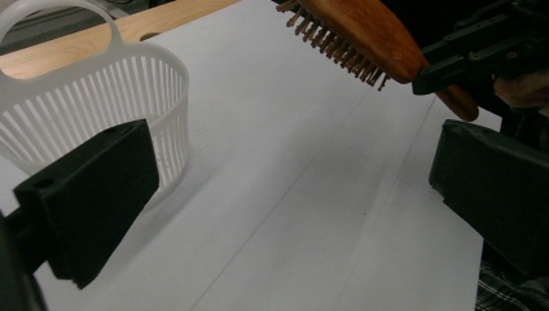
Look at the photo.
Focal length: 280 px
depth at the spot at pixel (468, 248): 0.295 m
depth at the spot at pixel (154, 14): 0.480 m
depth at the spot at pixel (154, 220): 0.248 m
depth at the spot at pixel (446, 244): 0.293 m
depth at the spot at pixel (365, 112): 0.403 m
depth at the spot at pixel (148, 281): 0.218 m
